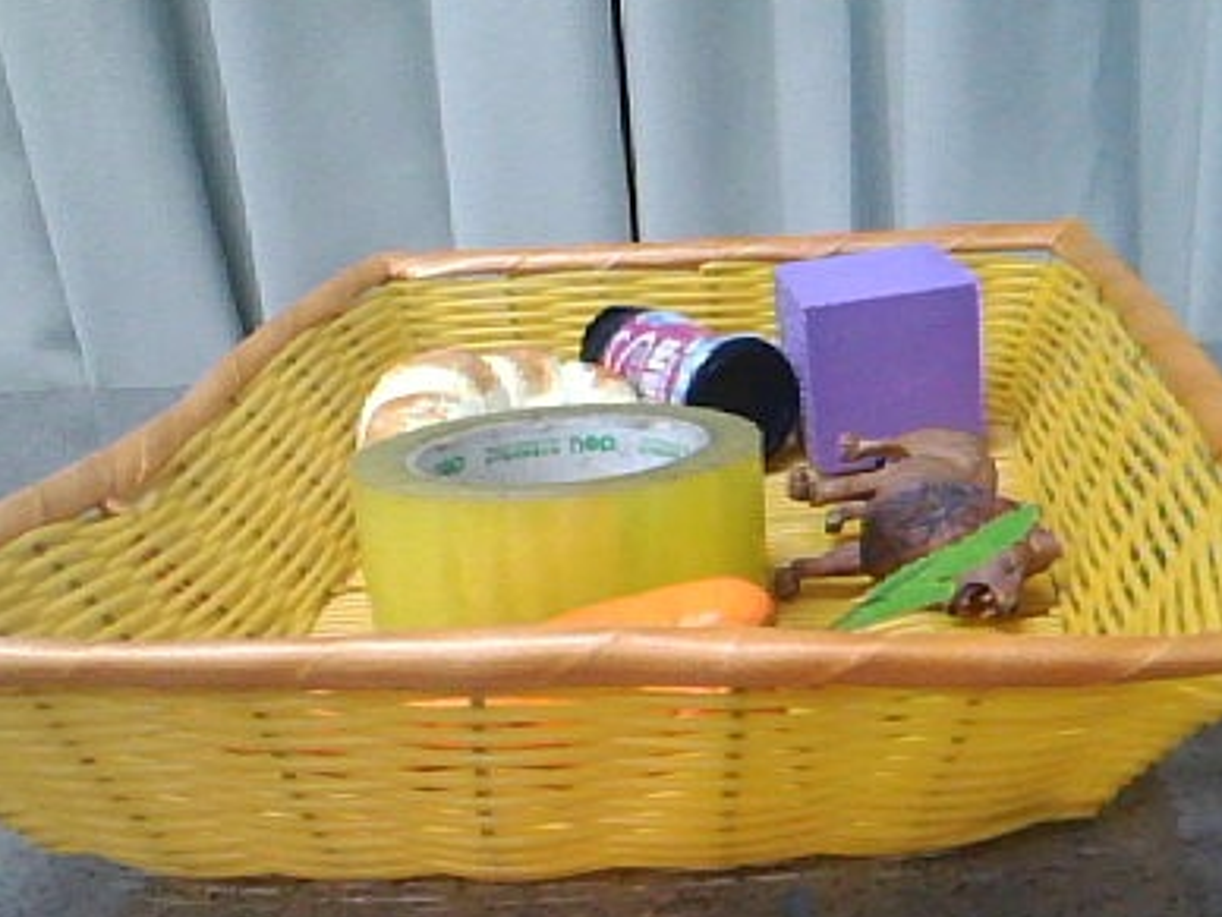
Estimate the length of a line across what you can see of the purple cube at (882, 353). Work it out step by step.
Real span: about 6.4 cm
Edges: (794, 369), (983, 337)
Apparent span = sqrt((983 - 794)^2 + (369 - 337)^2) = 192 px
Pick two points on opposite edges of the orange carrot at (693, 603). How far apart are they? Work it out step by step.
Real span: about 3.9 cm
Edges: (586, 606), (772, 602)
Apparent span = sqrt((772 - 586)^2 + (606 - 602)^2) = 186 px
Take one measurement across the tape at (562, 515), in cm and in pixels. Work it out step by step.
Real span: about 10.3 cm
Edges: (359, 539), (761, 482)
Apparent span = sqrt((761 - 359)^2 + (539 - 482)^2) = 406 px
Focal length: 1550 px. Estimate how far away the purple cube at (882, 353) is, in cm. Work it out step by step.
Distance from the camera = focal length * real span / apparent span = 1550 * 6.4 / 192 = 51.7 cm
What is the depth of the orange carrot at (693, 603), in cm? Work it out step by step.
Distance from the camera = focal length * real span / apparent span = 1550 * 3.9 / 186 = 32.5 cm
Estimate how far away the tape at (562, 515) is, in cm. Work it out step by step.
Distance from the camera = focal length * real span / apparent span = 1550 * 10.3 / 406 = 39.3 cm
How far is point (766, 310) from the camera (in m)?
0.603
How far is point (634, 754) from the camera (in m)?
0.284
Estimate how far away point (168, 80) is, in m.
0.726
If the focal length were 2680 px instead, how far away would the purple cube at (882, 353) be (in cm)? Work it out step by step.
Distance from the camera = focal length * real span / apparent span = 2680 * 6.4 / 192 = 89.3 cm
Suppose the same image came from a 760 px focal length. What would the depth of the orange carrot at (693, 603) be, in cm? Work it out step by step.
Distance from the camera = focal length * real span / apparent span = 760 * 3.9 / 186 = 15.9 cm
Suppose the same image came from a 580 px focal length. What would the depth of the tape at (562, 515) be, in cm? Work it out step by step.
Distance from the camera = focal length * real span / apparent span = 580 * 10.3 / 406 = 14.7 cm
